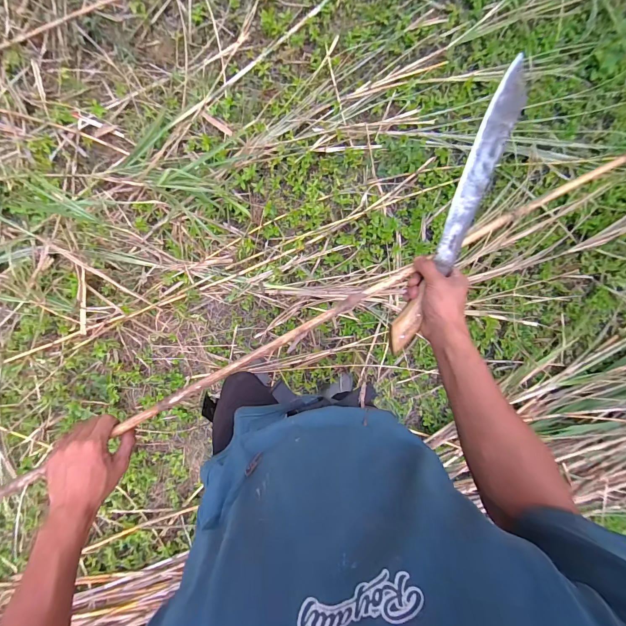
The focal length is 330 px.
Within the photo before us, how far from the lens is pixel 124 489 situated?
1.429 metres

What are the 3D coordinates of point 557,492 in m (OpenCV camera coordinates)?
(0.256, 0.188, 0.357)

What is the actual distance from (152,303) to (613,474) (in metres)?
1.941

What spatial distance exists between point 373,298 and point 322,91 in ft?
2.804

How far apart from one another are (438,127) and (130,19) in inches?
53.83

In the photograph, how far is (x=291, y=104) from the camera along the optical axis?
1307 millimetres

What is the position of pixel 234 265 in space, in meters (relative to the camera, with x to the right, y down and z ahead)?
(-0.318, -0.196, 1.318)

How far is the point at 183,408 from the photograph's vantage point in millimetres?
1407

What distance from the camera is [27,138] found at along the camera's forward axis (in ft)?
4.379

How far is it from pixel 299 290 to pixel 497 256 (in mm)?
834

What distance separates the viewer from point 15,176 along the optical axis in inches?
51.63

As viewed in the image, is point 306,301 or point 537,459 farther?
point 306,301

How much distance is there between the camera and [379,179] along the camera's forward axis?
4.462 ft

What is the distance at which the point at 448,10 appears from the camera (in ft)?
4.606

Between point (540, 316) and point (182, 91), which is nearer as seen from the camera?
point (182, 91)

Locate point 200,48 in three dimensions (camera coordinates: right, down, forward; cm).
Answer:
(-46.3, -109.1, 132.6)

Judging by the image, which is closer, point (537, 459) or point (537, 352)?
point (537, 459)

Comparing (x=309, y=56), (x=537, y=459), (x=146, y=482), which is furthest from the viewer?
(x=146, y=482)

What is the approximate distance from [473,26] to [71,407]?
7.632 feet

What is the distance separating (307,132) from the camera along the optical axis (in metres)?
1.326

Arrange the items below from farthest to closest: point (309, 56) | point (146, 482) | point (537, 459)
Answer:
point (146, 482), point (309, 56), point (537, 459)

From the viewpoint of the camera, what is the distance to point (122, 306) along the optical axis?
1.343 m

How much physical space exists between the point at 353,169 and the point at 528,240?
80.3 cm
